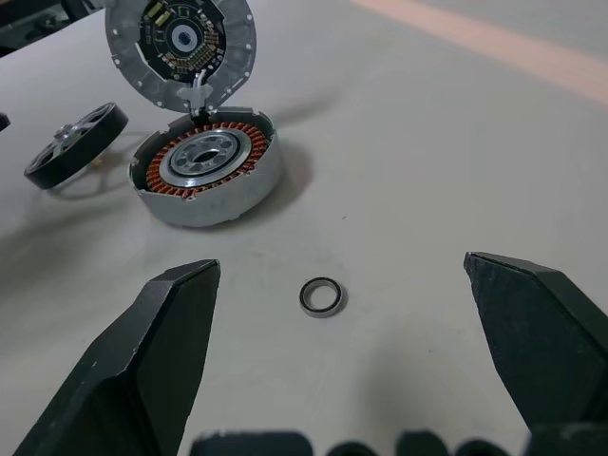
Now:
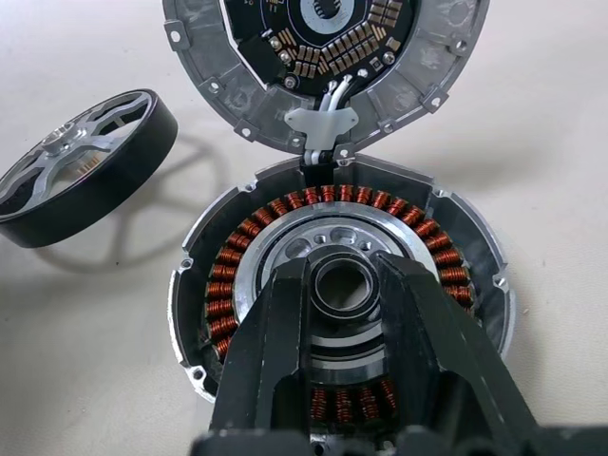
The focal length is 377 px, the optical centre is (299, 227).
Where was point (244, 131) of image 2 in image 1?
[158, 103]
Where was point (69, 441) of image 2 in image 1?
[88, 259]
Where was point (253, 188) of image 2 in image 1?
[167, 131]
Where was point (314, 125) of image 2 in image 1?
[192, 95]
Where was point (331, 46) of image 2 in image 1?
[191, 56]
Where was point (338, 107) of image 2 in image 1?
[201, 84]
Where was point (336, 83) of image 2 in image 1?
[198, 73]
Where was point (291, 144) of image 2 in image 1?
[183, 107]
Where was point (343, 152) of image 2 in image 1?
[210, 107]
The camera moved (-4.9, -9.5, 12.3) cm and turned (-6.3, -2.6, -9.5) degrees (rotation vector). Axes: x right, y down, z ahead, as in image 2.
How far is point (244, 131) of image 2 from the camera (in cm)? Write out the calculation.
Match in image 1: (158, 103)
Lens distortion: small
With the camera's turn undone = (158, 103) rotated by (6.3, 2.6, 9.5) degrees = (197, 36)
Shift in y = 36 - 131 = -95 px
Pixels from centre = 36 - 227 = -191 px
Depth = (focal length × move down - pixels from centre × move ahead) / shift = (377 × (-9.5) - (-191) × 12.3) / (-95) = (-3581.5 - (-2349.3)) / (-95) = -1232.2 / (-95) = 13.0 cm
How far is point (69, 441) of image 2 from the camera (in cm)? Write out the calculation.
Match in image 1: (88, 259)
Lens distortion: small
With the camera's turn undone = (88, 259) rotated by (6.3, 2.6, 9.5) degrees = (111, 184)
Shift in y = 184 - 441 = -257 px
Pixels from centre = 184 - 227 = -43 px
Depth = (focal length × move down - pixels from centre × move ahead) / shift = (377 × (-9.5) - (-43) × 12.3) / (-257) = (-3581.5 - (-528.9)) / (-257) = -3052.6 / (-257) = 11.9 cm
